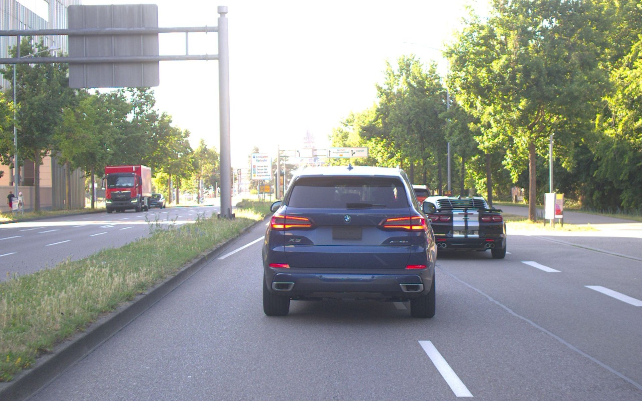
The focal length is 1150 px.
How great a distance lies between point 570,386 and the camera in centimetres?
880

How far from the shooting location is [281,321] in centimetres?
1246

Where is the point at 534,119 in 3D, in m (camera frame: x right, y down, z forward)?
(7.83, -2.79, 41.66)

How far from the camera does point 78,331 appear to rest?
10.0m

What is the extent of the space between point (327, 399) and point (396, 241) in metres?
3.83

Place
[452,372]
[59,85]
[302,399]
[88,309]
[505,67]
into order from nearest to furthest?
[302,399]
[452,372]
[88,309]
[505,67]
[59,85]

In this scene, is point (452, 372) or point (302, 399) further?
point (452, 372)

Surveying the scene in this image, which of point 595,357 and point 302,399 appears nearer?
point 302,399

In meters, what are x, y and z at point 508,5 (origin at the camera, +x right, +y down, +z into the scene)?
(7.18, -7.19, 43.46)

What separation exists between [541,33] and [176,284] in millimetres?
29302

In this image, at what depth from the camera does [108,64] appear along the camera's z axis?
136 feet

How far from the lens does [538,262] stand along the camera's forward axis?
23416 mm

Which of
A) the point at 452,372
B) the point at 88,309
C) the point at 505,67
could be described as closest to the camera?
the point at 452,372

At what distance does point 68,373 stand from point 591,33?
36332 mm

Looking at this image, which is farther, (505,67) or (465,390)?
(505,67)

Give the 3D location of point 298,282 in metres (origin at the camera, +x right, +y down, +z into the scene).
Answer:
(-0.21, 0.88, 11.79)

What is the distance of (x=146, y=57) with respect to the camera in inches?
1624

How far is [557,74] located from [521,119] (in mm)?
2043

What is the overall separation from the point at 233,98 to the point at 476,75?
9138 millimetres

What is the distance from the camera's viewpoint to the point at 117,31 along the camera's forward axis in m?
41.1

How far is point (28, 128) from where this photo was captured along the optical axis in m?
74.8

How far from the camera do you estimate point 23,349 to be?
29.1 feet

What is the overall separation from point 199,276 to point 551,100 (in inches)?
998
